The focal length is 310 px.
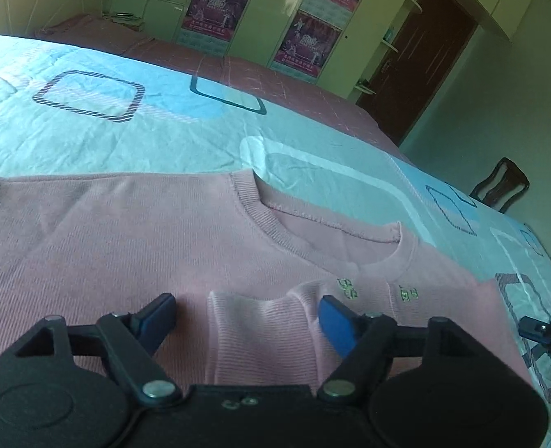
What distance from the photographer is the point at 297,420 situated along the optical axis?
0.05 m

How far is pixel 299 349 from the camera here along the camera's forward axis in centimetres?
15.0

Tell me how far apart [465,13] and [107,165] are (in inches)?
145.64

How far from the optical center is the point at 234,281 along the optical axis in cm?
16.7

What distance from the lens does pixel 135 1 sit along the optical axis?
1577mm

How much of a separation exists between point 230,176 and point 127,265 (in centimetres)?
12.2

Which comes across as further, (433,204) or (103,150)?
(433,204)

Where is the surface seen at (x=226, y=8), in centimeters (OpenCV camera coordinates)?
(-31.4, -153.1, 177.0)

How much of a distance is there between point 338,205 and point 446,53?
3.44 meters

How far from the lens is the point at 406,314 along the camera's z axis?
0.685ft

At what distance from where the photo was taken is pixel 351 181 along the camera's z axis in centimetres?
36.5

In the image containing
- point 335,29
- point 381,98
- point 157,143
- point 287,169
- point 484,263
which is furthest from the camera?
point 381,98

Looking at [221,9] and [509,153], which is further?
[509,153]

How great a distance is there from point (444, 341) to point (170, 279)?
0.13 meters

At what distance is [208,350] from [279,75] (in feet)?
5.83

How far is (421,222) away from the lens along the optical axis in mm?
386

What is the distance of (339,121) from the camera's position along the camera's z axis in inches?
56.28

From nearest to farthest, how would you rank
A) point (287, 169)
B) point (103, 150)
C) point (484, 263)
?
1. point (103, 150)
2. point (287, 169)
3. point (484, 263)

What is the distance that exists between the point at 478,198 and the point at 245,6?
2.44 meters

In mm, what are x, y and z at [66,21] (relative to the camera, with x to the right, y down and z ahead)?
(-1017, -1040, 1022)

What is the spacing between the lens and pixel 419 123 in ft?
10.44

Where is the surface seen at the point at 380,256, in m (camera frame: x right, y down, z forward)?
(0.097, 0.030, 0.271)
